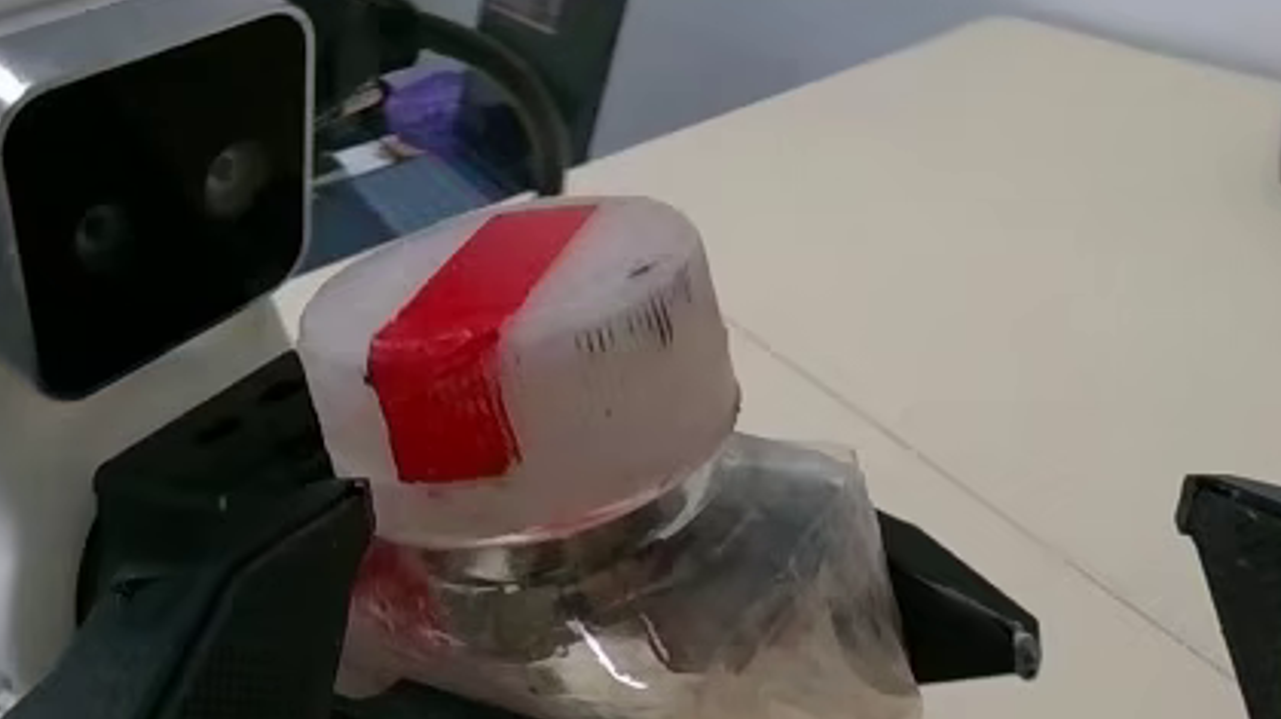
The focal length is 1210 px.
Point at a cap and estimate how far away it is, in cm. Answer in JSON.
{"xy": [521, 371], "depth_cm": 10.5}
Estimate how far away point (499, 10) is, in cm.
105.1
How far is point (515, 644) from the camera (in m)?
0.115
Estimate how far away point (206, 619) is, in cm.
7.3
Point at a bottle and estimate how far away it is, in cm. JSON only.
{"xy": [655, 582], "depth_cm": 11.2}
